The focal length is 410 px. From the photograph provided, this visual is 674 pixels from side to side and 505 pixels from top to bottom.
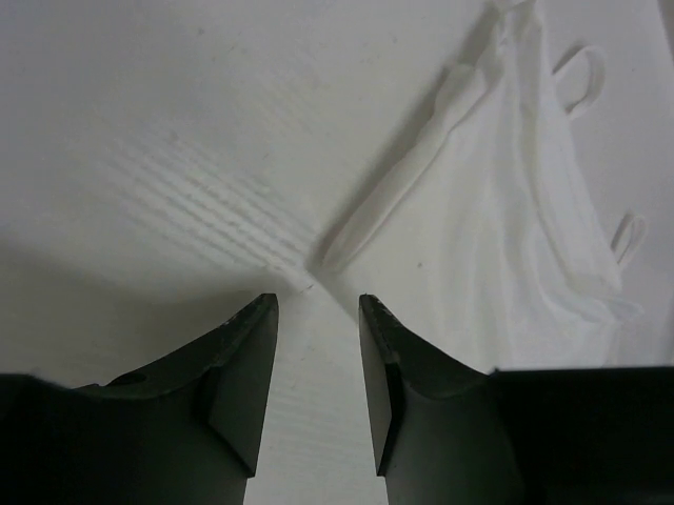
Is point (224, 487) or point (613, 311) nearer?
point (224, 487)

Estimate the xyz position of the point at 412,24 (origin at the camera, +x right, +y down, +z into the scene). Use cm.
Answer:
(3.7, -10.5, 18.3)

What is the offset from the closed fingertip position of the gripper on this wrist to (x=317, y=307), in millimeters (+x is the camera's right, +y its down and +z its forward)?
(0, 4, 21)

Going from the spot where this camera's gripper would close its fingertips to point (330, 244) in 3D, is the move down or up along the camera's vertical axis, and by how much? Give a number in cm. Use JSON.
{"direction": "up", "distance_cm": 2.2}

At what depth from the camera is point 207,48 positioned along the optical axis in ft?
0.429

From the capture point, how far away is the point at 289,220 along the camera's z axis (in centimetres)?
15.7

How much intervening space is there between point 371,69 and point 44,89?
4.66 inches

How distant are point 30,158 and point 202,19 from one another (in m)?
0.066

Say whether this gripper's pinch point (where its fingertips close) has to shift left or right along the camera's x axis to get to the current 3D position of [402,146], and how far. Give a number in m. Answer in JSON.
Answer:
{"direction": "right", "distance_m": 0.039}

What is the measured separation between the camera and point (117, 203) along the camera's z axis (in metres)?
0.121

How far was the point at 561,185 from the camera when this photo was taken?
28.8 centimetres

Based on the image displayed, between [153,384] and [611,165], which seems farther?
[611,165]

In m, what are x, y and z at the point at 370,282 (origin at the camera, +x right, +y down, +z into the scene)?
(0.019, 0.011, 0.187)

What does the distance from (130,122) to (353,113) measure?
8.7 centimetres

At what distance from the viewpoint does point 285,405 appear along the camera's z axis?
16.7 centimetres

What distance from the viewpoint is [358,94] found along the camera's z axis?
16.9cm

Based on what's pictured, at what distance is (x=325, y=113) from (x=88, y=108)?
0.271 feet

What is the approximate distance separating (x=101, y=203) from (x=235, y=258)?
46 millimetres

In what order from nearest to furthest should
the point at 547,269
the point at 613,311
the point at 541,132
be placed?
the point at 541,132, the point at 547,269, the point at 613,311

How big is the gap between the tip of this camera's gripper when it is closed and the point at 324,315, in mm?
25

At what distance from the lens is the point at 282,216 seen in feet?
0.509

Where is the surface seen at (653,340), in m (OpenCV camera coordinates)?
(0.383, 0.097, 0.479)

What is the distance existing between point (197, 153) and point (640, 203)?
1.419 feet

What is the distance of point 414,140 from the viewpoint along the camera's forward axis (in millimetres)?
193

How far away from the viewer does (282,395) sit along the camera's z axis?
165 millimetres

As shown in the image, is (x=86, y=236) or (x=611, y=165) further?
(x=611, y=165)

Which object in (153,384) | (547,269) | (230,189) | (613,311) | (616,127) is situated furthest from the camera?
(613,311)
